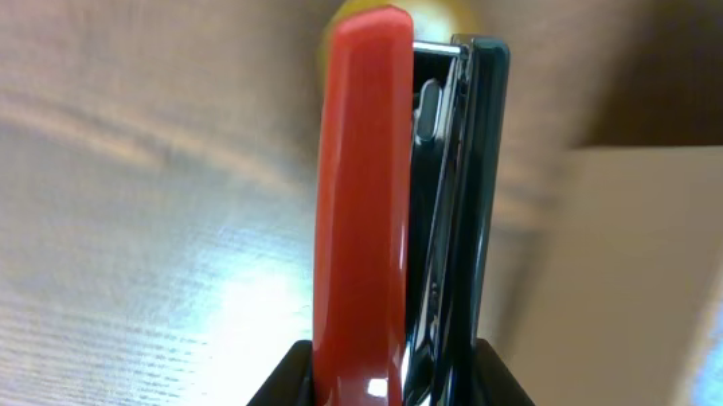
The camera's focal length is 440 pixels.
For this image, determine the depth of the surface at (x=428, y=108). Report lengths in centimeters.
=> 7.8 cm
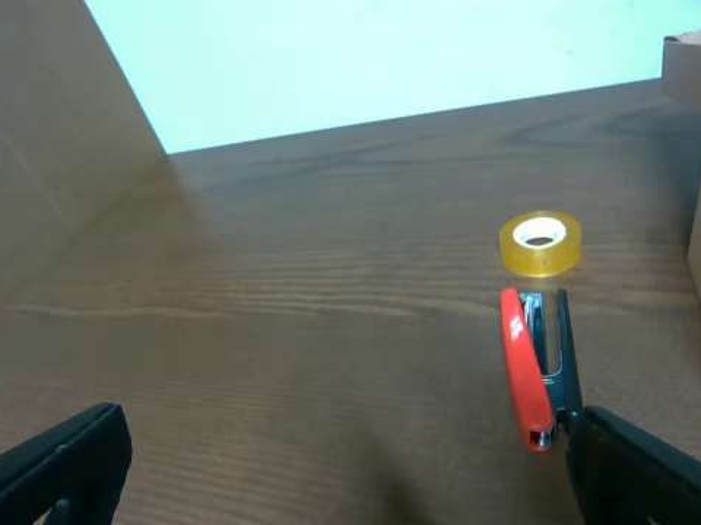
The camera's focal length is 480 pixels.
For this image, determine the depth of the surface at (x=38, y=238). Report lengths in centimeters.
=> 54.6 cm
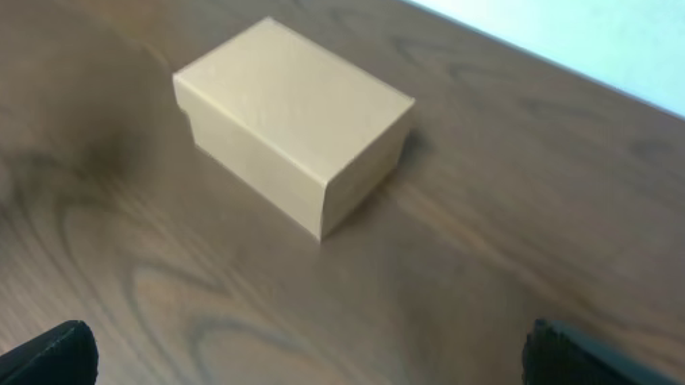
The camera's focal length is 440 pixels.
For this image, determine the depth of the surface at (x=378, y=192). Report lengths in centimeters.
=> 48.0 cm
